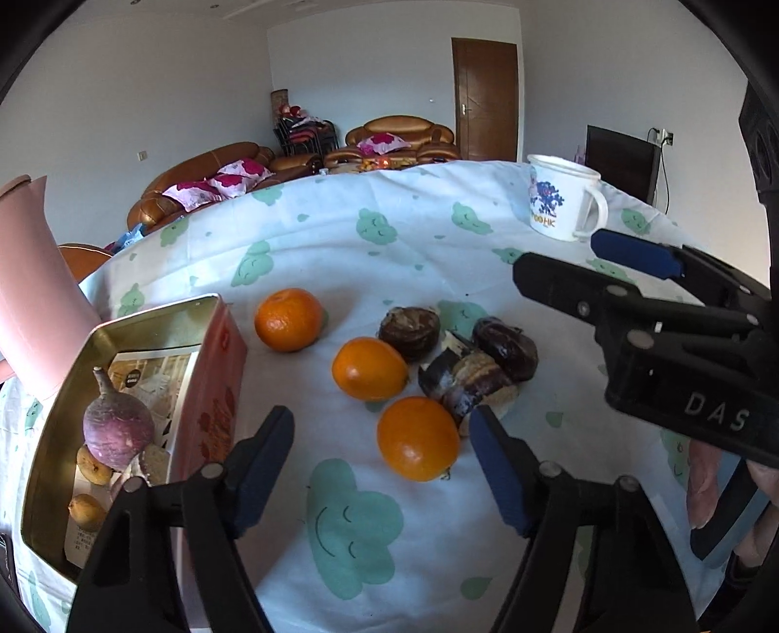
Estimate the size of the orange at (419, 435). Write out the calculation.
True size ~ 3.5 cm
Edges: (389, 466), (445, 410)
Apparent size = sqrt((445 - 389)**2 + (466 - 410)**2) = 79 px
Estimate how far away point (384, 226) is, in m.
0.339
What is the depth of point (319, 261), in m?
0.289
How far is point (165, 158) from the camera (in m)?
1.897
